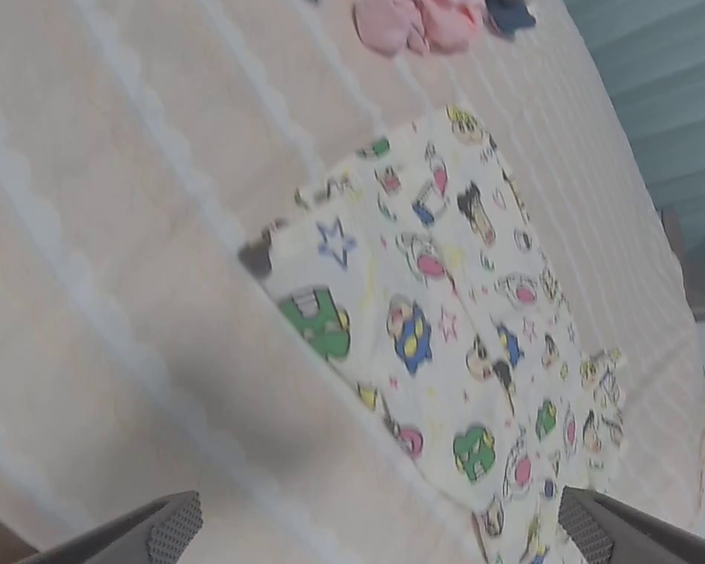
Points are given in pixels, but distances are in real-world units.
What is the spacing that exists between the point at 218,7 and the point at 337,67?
0.099 metres

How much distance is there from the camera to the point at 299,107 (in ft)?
0.819

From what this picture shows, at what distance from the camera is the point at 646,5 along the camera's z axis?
3.023 feet

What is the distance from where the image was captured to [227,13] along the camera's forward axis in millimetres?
227

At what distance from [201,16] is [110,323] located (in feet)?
0.648

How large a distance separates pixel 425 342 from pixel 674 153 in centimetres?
160.5

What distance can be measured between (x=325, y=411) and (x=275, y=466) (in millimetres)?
44

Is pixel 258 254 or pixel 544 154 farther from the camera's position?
pixel 544 154

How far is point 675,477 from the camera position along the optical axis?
21.99 inches

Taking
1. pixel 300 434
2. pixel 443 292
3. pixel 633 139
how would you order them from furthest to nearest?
pixel 633 139 > pixel 443 292 > pixel 300 434

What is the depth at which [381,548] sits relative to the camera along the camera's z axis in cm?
22.2

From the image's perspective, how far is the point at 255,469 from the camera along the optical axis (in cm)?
18.7

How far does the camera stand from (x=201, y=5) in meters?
0.215

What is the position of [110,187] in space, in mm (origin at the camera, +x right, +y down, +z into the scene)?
(-118, -47, 170)

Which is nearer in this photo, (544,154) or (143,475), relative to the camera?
(143,475)

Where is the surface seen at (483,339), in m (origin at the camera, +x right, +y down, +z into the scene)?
(0.111, 0.048, 0.314)

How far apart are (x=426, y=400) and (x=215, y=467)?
0.486ft

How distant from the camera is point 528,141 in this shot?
0.470 m

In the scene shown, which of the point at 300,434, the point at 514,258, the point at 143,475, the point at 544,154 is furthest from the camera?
the point at 544,154

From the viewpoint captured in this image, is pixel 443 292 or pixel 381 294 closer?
pixel 381 294

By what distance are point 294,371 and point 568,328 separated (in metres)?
0.370

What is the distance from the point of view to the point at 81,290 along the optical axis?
155mm

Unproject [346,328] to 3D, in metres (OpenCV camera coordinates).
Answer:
(-0.003, 0.026, 0.214)
